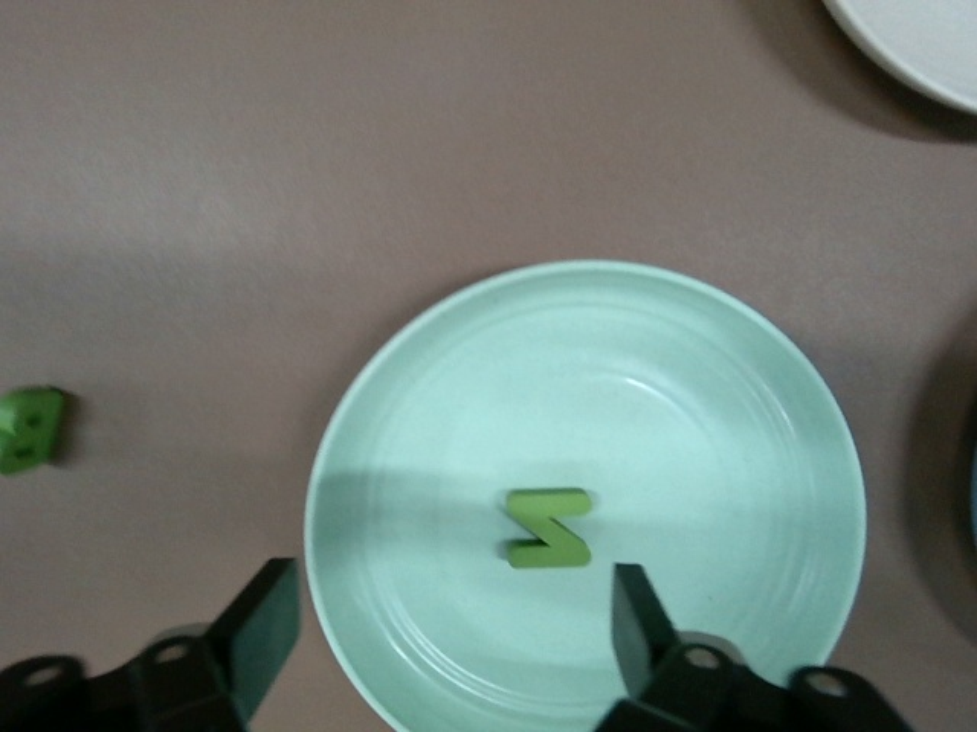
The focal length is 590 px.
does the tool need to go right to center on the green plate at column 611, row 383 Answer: yep
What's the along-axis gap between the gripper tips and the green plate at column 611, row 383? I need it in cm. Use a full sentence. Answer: The approach depth from the fingertips to the green plate at column 611, row 383 is about 5.9 cm.
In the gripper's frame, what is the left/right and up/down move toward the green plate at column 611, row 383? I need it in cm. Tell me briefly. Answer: It's 5.4 cm right and 5.3 cm up.
